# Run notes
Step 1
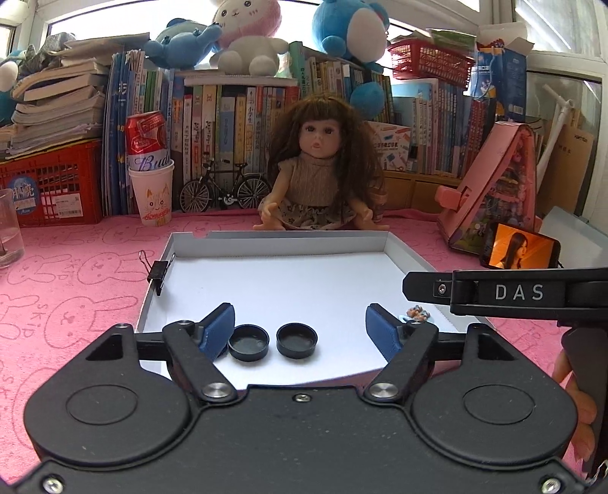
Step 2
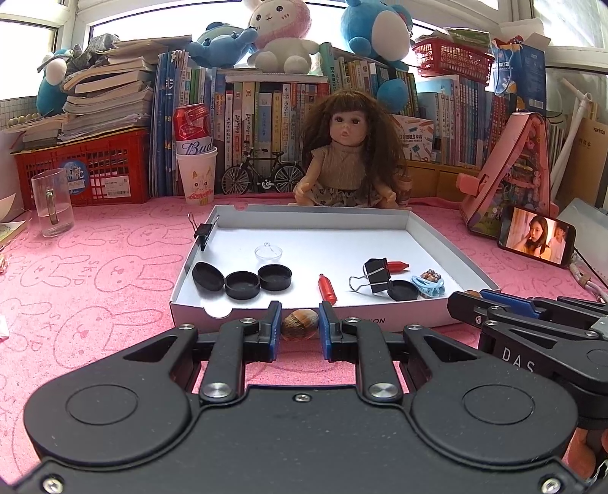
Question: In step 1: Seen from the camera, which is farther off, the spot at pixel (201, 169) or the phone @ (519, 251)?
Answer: The spot at pixel (201, 169).

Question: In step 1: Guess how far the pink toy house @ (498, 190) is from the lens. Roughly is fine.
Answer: 40 centimeters.

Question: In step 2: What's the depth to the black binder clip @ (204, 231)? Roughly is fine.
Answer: 30 centimeters.

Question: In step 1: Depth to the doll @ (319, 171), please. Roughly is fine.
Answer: 44 centimeters.

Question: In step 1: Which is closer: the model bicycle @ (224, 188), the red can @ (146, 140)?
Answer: The red can.

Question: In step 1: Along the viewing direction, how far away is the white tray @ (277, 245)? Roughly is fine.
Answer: 36 centimeters.

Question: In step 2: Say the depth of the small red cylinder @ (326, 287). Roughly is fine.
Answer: 27 centimeters.

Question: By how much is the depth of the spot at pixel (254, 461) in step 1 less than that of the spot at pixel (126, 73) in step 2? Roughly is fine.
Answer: 35 centimeters.

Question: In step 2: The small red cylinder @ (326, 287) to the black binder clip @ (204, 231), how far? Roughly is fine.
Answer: 15 centimeters.

